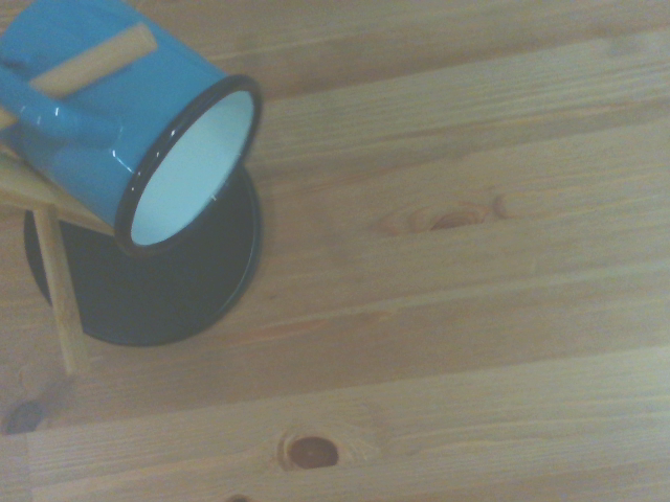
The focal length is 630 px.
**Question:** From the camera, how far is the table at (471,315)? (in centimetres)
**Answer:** 39.4 centimeters

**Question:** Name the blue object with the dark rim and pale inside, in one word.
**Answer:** Mug

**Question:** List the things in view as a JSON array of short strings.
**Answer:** ["blue mug", "black round disc", "wooden rack", "wooden table"]

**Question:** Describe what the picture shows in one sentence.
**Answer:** A blue mug with a dark rim hangs tilted on a wooden stand with pegs, above a round black base on a knotty wooden surface.

